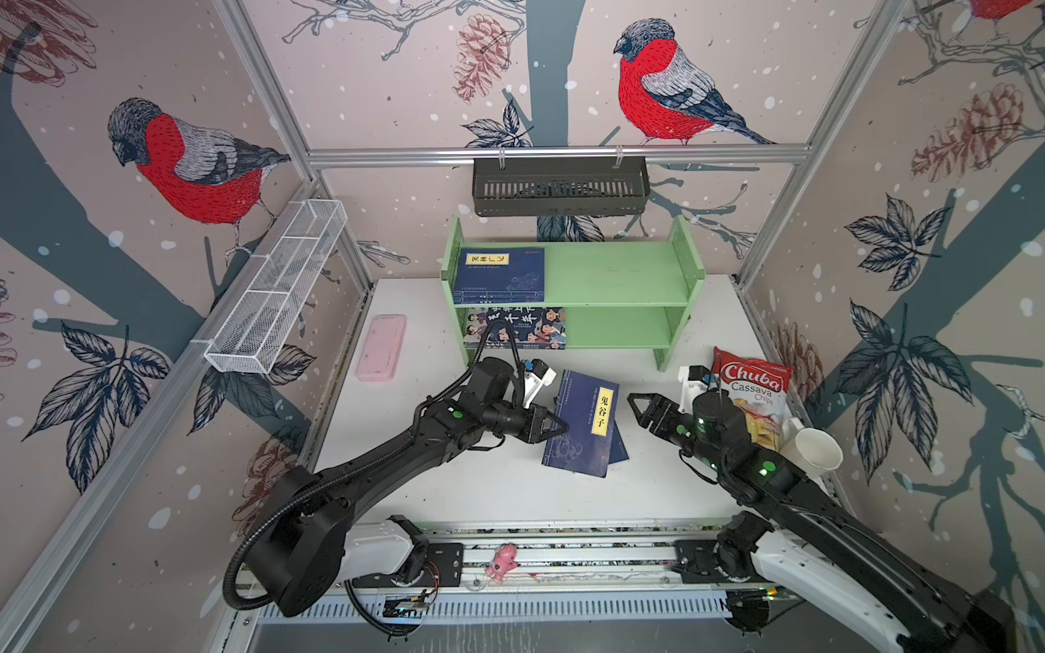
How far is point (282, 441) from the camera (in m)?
0.872
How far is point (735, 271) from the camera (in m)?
1.244
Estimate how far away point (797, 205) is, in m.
1.023
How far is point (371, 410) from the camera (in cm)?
95.6
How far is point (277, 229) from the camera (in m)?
0.840
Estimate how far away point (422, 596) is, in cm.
71.8
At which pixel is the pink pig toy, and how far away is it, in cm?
(505, 561), 73.3 cm
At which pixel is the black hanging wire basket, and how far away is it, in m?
(515, 187), 1.077 m
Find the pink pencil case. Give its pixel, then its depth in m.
(385, 336), 1.071 m
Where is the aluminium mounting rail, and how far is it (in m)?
(631, 559), 0.760 m
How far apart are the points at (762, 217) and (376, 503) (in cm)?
114.2
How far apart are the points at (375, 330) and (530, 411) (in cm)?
58.7
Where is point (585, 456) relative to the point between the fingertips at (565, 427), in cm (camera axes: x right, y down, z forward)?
3.6, 5.2, -1.1
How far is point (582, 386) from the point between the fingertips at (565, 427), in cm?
8.7
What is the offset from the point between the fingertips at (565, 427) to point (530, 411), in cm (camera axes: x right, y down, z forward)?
-6.8, -4.9, -6.6
